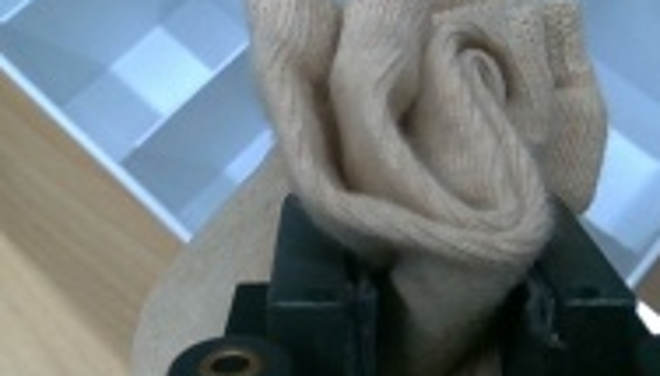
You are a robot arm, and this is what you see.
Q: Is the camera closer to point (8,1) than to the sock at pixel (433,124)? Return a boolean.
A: False
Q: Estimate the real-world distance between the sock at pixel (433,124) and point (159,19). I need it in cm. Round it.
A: 23 centimetres.
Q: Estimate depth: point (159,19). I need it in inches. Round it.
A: 11 inches.
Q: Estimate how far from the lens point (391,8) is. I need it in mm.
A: 85 millimetres.
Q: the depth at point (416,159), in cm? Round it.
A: 8 centimetres.
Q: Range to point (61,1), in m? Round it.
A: 0.25 metres.
